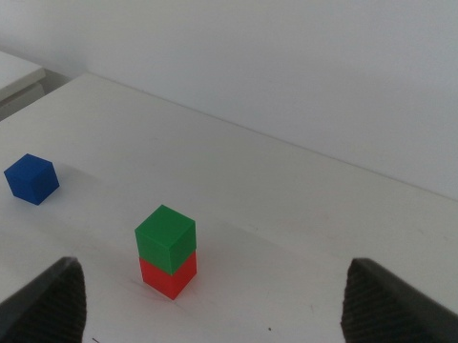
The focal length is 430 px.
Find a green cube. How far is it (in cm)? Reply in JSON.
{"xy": [166, 239], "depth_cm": 47.4}
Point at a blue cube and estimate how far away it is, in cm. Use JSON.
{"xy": [31, 174], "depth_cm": 63.6}
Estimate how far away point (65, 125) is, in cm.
80.3
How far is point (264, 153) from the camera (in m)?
0.73
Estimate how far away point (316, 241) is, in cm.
59.8
